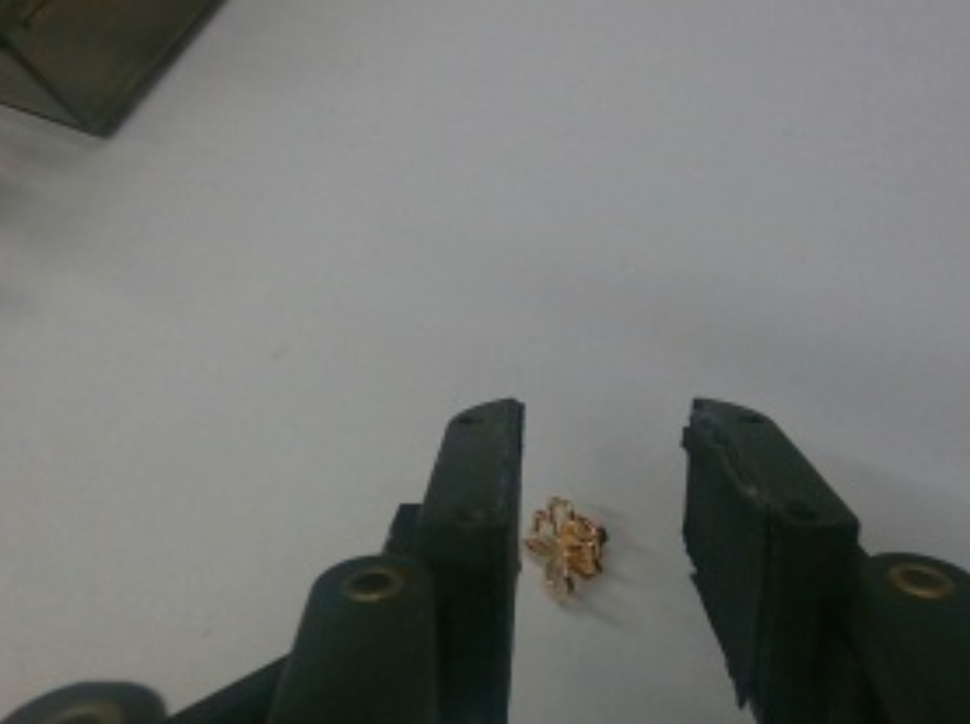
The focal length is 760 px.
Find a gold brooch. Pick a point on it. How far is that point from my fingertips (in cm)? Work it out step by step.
Where the fingertips would meet: at (598, 463), depth ≈ 11.2 cm
Gold brooch: at (569, 536), depth ≈ 14.2 cm
Ahead = object depth - fingertip depth = 14.2 - 11.2 = 3.0 cm
Right of the fingertips ≈ -0.3 cm
Down from the fingertips ≈ 1.5 cm
Straight-line distance = sqrt(ahead^2 + right^2 + down^2) = sqrt(3.0^2 + (-0.3)^2 + 1.5^2) = 3.4 cm
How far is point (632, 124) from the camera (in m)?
0.187
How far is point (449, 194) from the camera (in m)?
0.190
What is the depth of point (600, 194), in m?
0.180
